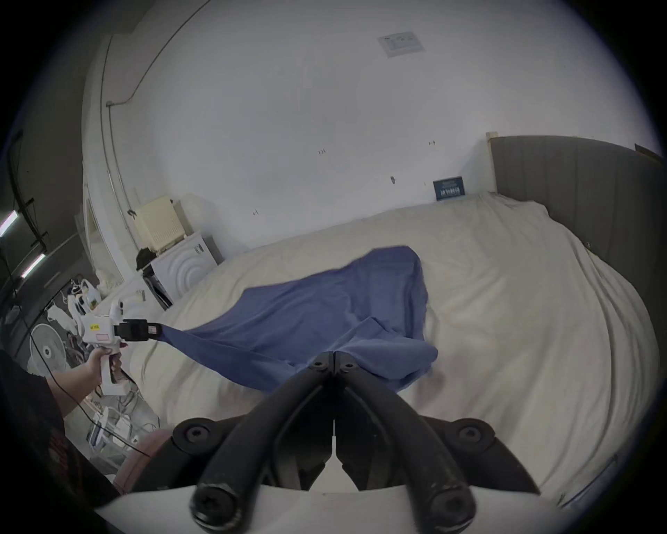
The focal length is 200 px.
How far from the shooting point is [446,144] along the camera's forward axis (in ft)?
2.660

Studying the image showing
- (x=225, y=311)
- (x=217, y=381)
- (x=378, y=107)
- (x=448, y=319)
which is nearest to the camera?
(x=448, y=319)

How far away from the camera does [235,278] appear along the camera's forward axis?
964mm

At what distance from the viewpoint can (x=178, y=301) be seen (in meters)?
1.027

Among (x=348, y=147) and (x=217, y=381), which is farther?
(x=348, y=147)

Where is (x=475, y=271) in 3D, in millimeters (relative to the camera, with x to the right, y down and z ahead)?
(337, 9, 390)

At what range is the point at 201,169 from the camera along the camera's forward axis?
124.9cm

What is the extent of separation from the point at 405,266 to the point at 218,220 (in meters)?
1.589

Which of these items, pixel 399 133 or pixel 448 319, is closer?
pixel 448 319

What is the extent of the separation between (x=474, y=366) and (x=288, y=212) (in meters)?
1.281

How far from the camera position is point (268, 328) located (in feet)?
1.571

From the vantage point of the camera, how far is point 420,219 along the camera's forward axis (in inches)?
31.45

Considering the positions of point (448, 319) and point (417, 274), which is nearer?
point (448, 319)

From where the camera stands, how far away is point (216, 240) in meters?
1.616

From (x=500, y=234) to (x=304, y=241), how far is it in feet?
3.050

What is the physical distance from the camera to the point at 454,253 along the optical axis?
1.586 ft

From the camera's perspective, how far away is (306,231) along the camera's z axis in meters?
1.321

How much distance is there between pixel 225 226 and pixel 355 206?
3.637 ft

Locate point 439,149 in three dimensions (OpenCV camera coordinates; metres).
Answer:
(0.571, -0.631, 0.839)

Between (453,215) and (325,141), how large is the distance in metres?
0.785

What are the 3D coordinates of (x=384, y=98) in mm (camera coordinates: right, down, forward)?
(267, -886, 767)

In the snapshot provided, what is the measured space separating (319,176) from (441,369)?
3.691ft

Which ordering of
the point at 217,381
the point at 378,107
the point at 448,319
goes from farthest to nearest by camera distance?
the point at 378,107, the point at 217,381, the point at 448,319
